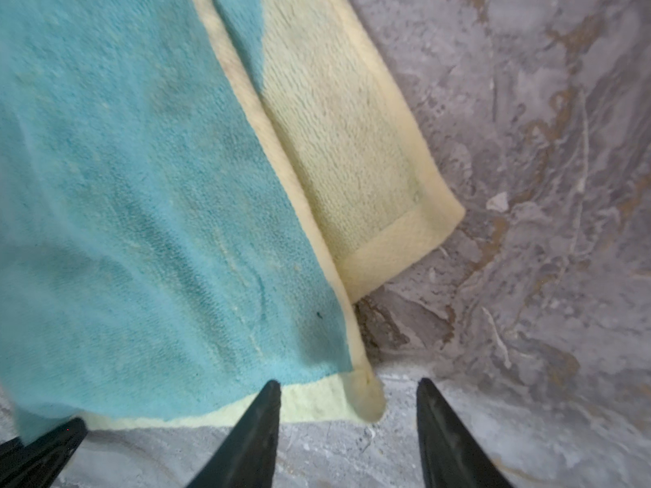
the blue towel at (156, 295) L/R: left
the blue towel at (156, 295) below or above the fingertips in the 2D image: above
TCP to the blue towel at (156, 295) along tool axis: 3 cm
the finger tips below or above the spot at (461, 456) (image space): above
